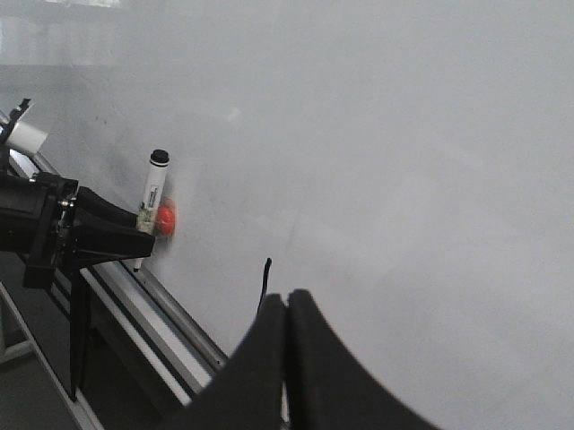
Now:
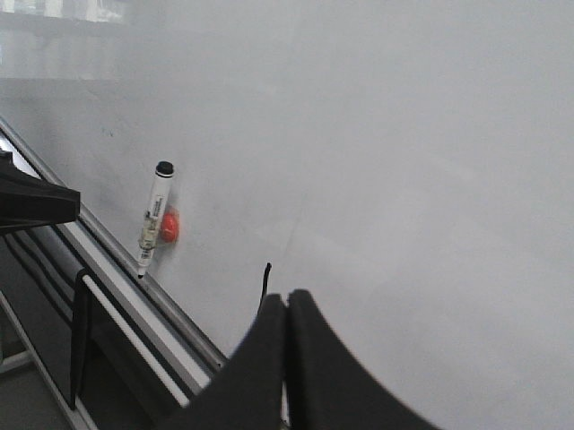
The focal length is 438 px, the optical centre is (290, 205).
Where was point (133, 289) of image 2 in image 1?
[130, 283]
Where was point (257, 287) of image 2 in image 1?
[258, 282]
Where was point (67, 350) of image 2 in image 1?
[67, 342]
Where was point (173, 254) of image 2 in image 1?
[170, 247]
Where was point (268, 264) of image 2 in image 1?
[268, 259]
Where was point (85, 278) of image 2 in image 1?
[83, 270]
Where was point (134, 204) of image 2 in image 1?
[128, 195]
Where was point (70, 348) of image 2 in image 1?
[69, 340]
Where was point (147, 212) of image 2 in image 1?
[142, 203]
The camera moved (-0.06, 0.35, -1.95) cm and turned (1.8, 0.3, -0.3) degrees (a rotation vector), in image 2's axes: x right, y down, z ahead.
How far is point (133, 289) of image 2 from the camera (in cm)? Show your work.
Same point in image 1: (130, 283)
Lens distortion: small
With the camera's turn undone = (130, 283) rotated by (-1.8, -0.3, 0.3) degrees = (126, 297)
Parallax in y = 297 - 289 = 8 px, too small to triangulate
Estimated depth ~ 51.4 cm
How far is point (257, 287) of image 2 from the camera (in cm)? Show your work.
Same point in image 1: (258, 282)
Lens distortion: small
With the camera's turn undone = (258, 282) rotated by (-1.8, -0.3, 0.3) degrees = (255, 296)
Parallax in y = 296 - 287 = 9 px, too small to triangulate
Estimated depth ~ 35.1 cm
